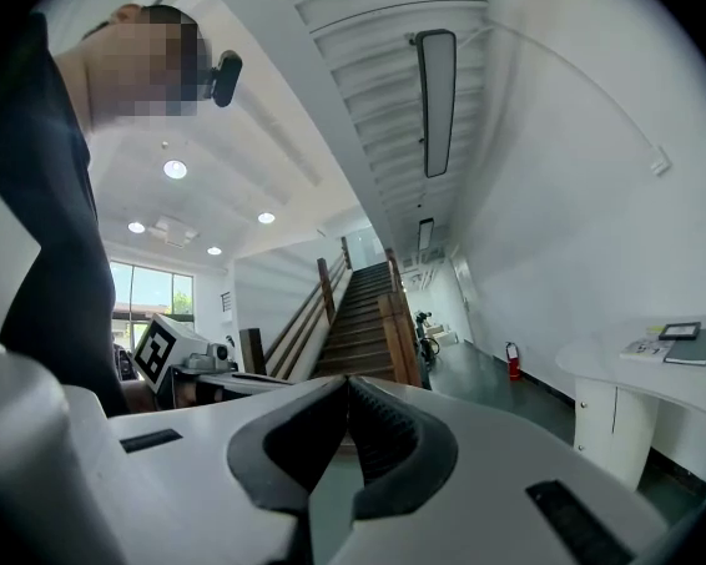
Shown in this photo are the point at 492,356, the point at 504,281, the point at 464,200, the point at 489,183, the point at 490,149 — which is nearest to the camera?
the point at 490,149

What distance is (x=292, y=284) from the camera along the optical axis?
275.9cm

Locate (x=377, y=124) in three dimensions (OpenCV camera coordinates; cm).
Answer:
(19.5, -126.1, 124.6)

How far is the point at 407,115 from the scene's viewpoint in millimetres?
1196

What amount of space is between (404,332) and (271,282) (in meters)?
1.841

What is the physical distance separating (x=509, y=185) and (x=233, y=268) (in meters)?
2.715

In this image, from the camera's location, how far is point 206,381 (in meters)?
0.148

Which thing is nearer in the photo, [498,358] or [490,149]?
[490,149]

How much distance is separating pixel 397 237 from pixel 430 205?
1015mm

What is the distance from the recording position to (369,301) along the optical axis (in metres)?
3.561

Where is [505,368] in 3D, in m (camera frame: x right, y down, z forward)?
(2.105, 1.173, 2.043)

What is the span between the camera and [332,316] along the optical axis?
3.420 meters

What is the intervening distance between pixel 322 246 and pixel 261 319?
9.857 ft

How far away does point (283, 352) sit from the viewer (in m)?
2.012

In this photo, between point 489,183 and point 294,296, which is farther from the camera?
point 294,296

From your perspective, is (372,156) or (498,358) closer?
(372,156)

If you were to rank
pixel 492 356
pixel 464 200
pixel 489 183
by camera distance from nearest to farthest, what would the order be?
1. pixel 489 183
2. pixel 464 200
3. pixel 492 356

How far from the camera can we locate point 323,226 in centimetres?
610.4

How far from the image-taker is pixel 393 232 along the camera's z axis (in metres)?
3.335

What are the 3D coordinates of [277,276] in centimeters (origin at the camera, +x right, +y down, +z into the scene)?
(-104.4, -8.9, 250.8)

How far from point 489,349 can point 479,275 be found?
4.372 ft

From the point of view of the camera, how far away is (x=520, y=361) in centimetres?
164.6

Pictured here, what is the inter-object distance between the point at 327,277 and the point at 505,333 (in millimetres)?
3140
